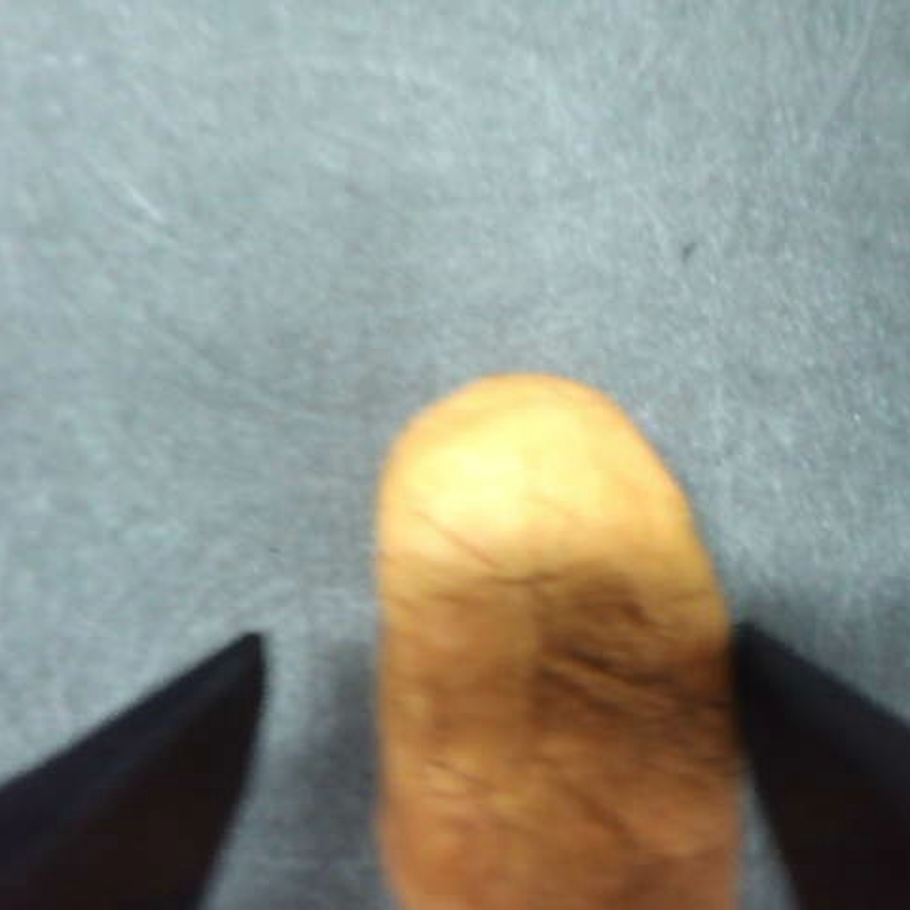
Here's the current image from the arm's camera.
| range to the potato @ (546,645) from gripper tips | 1.3 cm |
